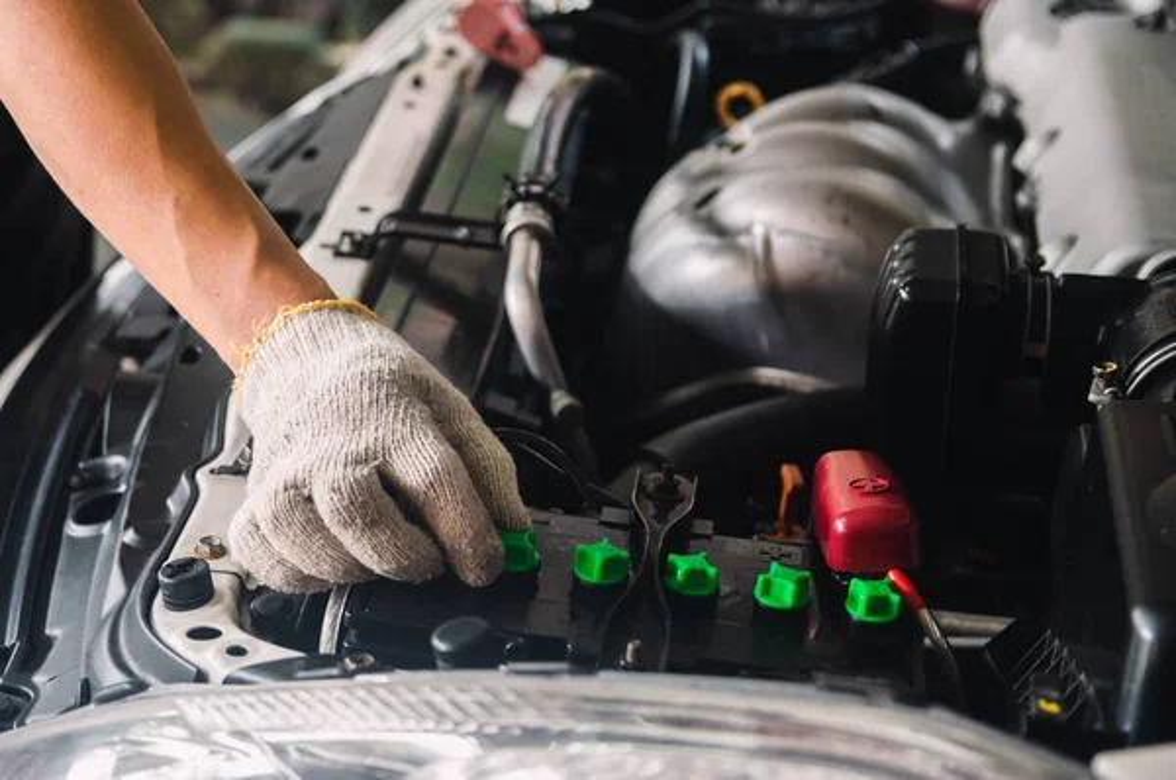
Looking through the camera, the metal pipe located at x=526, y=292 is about 108.1 cm away.
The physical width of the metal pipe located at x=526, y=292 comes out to 1.8 cm.
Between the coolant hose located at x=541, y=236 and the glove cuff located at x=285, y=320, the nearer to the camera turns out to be the glove cuff.
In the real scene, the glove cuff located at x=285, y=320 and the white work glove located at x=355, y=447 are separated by 10.6 cm, point to point.
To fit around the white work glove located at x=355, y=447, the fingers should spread 11.8 cm.
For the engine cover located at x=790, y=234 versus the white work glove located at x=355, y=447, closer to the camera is the white work glove.
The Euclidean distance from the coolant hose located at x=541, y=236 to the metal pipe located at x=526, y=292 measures 6.5 cm.
